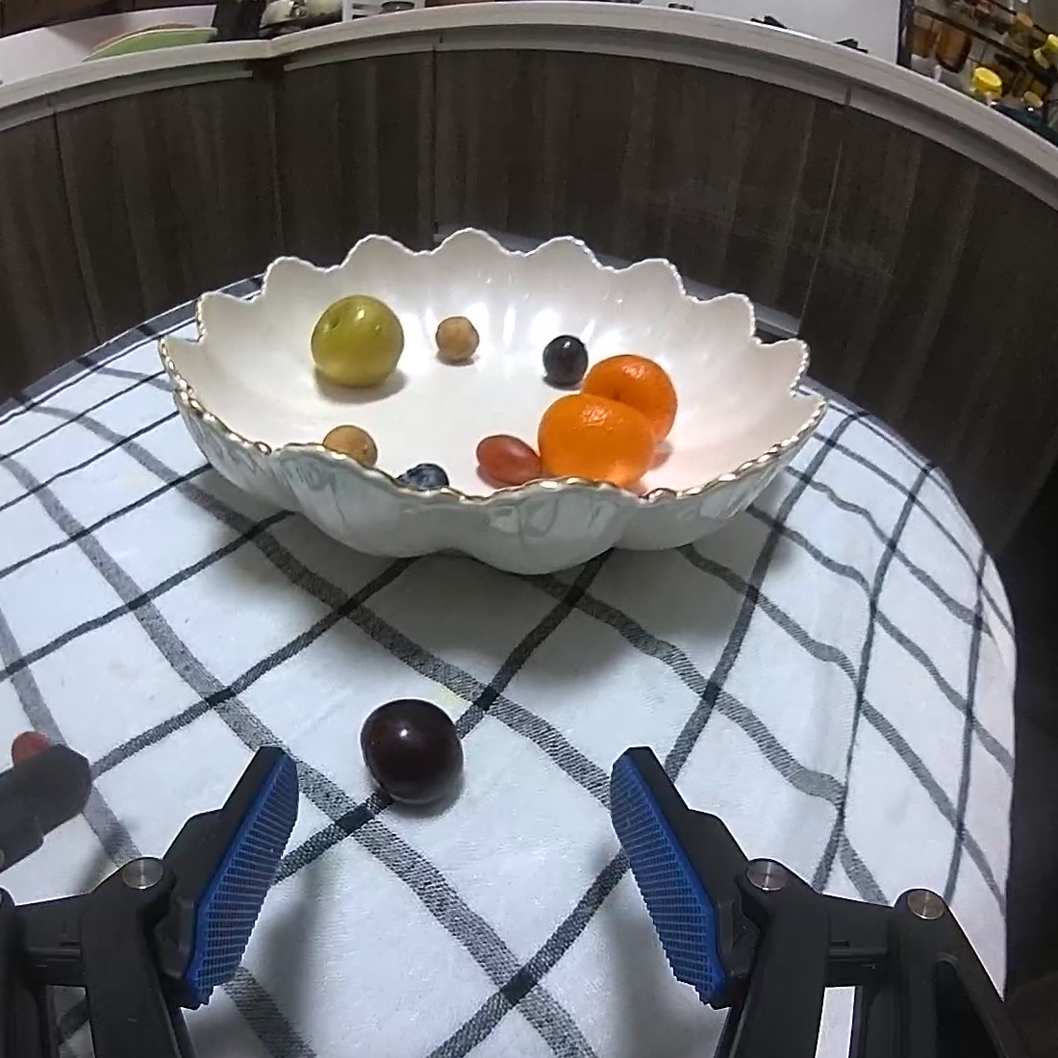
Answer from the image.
Input: If this photo were converted to a disparity image with closer points shown lighter, which would be darker, the dark round plum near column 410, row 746 or the green apple?
Output: the green apple
Input: Suppose a depth sensor read the dark round plum as exactly as far away as the green apple, and the reading for the green apple was accurate. Was the reading for the dark round plum too low or too high?
Output: too high
